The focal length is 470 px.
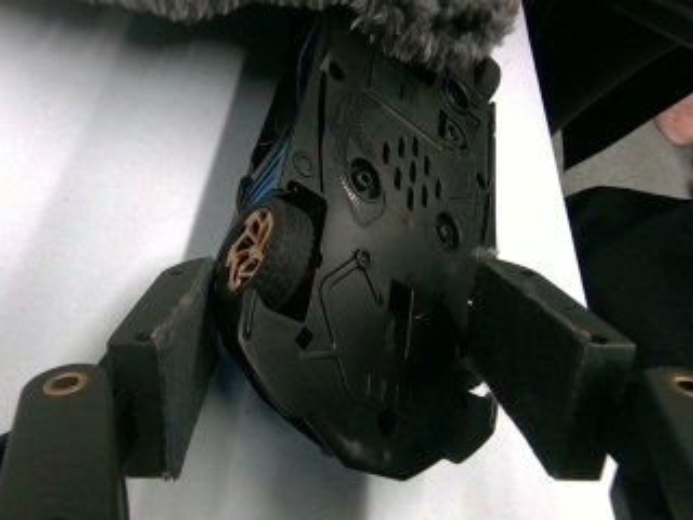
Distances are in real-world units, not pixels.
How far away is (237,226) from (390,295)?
3.1cm

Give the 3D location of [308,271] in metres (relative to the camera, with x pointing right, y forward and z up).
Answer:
(-0.007, 0.080, -0.002)

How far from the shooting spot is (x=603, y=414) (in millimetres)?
68

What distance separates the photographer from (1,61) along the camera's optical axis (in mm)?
109

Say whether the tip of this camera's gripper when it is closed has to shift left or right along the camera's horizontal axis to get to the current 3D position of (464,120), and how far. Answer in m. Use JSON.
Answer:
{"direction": "right", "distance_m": 0.030}

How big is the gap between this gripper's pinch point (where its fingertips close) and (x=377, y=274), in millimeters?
29

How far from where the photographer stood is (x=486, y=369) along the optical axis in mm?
90

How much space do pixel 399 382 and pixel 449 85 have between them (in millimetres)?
77

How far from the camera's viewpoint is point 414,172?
0.329 feet

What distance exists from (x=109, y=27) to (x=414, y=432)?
134mm

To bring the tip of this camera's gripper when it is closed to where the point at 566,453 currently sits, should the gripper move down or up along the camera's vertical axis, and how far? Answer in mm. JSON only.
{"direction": "down", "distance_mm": 20}

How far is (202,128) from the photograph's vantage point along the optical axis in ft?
0.428

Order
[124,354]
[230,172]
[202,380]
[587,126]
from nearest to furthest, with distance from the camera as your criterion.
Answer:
1. [124,354]
2. [202,380]
3. [230,172]
4. [587,126]

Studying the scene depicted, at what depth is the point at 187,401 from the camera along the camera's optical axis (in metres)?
0.072

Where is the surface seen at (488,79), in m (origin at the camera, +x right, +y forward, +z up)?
(0.039, 0.136, 0.051)

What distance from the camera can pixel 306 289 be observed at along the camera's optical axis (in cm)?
7.8

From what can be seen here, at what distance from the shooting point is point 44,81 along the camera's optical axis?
113mm

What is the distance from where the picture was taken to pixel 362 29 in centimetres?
10.2

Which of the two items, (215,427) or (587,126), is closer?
(215,427)

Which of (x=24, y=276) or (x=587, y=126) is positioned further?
(x=587, y=126)

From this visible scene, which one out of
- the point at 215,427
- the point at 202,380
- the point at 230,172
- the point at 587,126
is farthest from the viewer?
the point at 587,126

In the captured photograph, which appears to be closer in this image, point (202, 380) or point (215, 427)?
point (202, 380)

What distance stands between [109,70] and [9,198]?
0.155ft

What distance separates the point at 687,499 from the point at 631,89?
110.4 centimetres

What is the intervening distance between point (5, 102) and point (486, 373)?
0.124 meters

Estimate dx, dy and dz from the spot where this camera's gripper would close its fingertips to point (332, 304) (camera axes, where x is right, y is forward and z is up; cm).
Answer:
(-0.1, -3.5, 0.0)

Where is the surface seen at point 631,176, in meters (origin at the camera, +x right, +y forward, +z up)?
(0.827, 1.448, 0.244)
